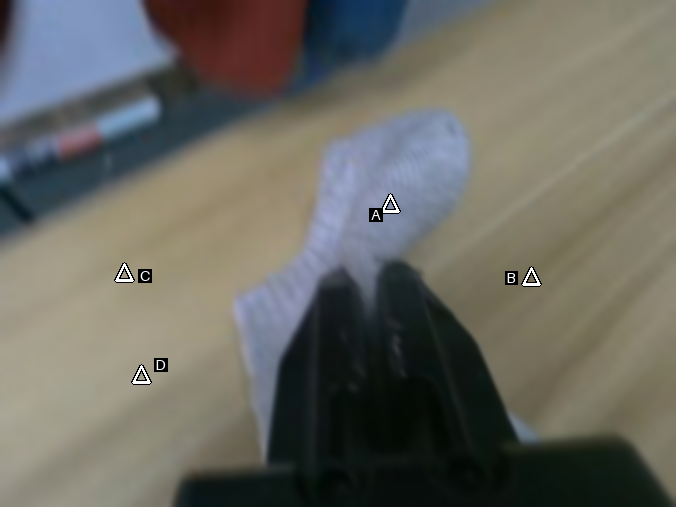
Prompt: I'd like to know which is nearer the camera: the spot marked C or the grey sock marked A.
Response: The grey sock marked A.

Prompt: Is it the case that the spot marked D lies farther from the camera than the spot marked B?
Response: No.

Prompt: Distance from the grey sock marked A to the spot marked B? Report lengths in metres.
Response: 0.11 meters.

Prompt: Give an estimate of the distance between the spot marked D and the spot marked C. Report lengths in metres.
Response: 0.04 meters.

